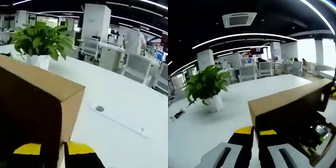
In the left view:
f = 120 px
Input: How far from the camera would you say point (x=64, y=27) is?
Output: 0.67 meters
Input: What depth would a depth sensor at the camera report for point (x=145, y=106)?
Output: 0.61 meters
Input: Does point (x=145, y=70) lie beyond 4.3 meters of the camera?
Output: no
